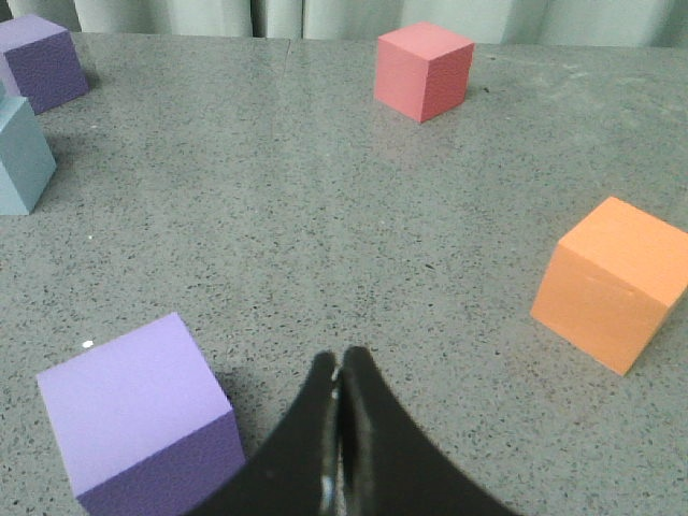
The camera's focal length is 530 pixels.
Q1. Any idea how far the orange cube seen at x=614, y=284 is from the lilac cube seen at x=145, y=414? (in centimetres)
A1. 22.8 centimetres

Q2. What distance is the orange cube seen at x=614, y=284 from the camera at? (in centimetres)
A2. 27.0 centimetres

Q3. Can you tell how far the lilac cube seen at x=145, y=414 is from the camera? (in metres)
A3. 0.209 metres

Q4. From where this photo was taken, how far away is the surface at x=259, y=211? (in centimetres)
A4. 38.9 centimetres

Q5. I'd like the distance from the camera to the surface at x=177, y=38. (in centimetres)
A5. 60.1 centimetres

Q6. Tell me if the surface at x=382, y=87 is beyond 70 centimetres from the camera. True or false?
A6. False

